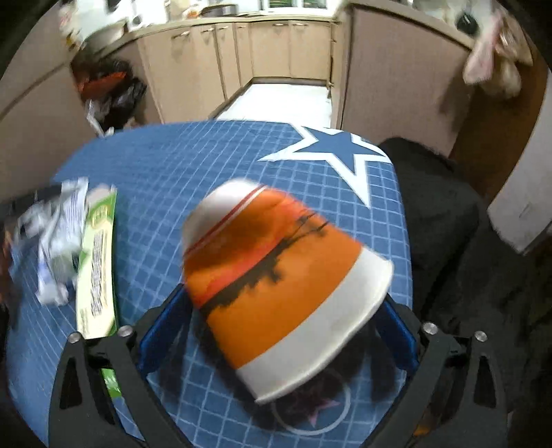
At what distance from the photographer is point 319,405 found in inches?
3.02

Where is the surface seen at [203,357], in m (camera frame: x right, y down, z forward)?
(-0.041, 0.071, 0.093)

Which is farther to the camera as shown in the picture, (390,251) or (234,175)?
(234,175)

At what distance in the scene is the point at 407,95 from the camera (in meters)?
0.532

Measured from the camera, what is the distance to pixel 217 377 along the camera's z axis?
8.7cm

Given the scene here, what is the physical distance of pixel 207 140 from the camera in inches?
8.48

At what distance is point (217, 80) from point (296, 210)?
5.141 ft

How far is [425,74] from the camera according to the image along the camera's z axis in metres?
0.439

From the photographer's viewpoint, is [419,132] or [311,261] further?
[419,132]

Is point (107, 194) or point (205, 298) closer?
point (205, 298)

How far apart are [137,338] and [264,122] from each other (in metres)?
0.244

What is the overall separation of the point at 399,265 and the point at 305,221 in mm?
80

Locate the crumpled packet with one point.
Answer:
(55, 238)

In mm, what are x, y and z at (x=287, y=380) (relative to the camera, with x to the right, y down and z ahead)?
(3, 55, 61)

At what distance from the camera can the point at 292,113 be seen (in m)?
1.363

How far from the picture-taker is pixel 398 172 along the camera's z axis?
0.494 m

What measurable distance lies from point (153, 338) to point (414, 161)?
2.243ft

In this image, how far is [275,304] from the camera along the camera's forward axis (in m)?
0.075
